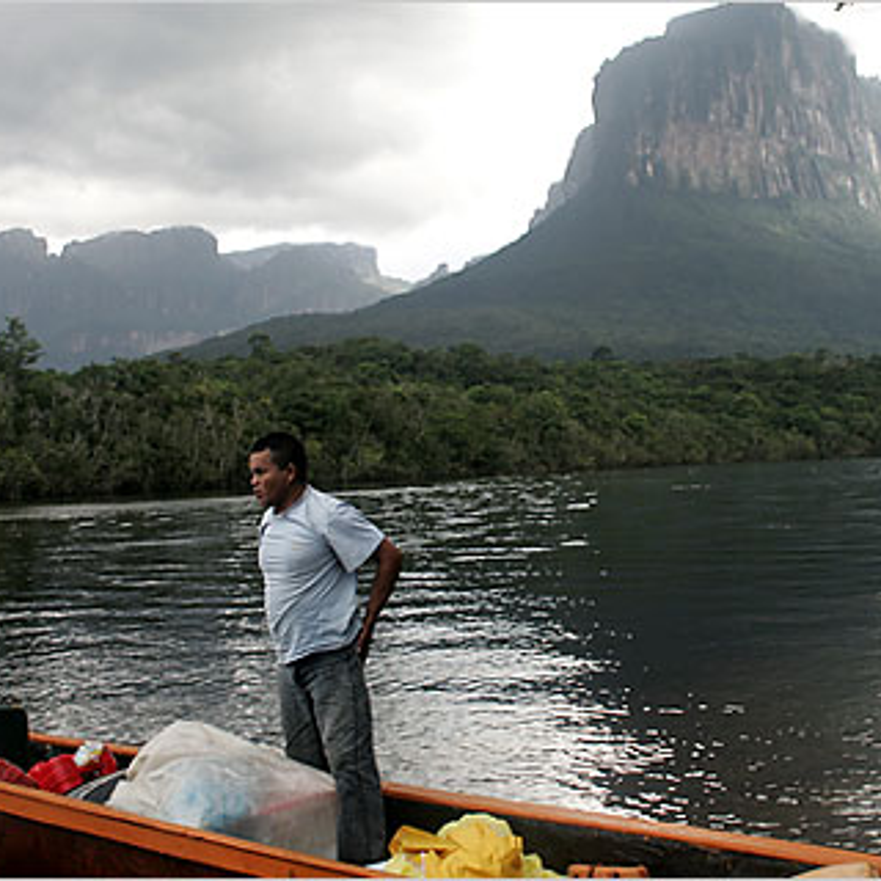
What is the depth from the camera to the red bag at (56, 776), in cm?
826.6
